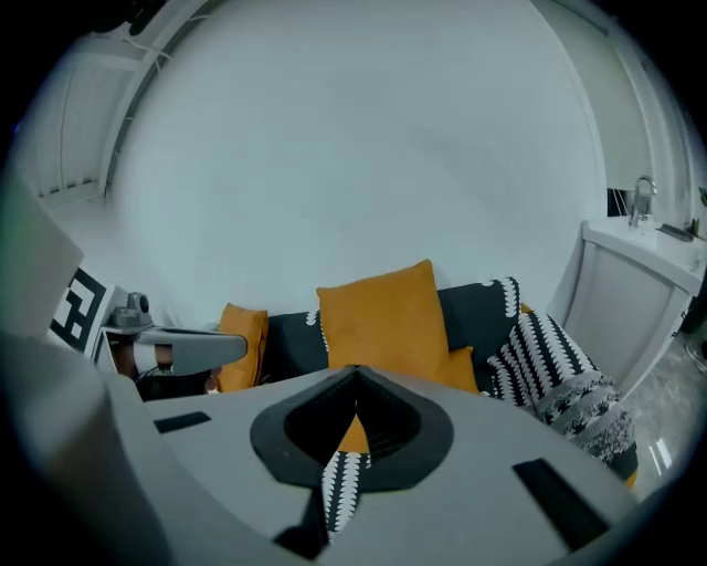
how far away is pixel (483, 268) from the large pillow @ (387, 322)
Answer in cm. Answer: 38.7cm.
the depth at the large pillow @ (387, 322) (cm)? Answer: 41.7cm.
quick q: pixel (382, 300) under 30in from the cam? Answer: Yes.
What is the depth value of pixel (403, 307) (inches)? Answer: 16.7in.
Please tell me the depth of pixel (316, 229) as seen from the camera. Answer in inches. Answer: 21.2in.
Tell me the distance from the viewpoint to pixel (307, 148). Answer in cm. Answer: 43.2cm.
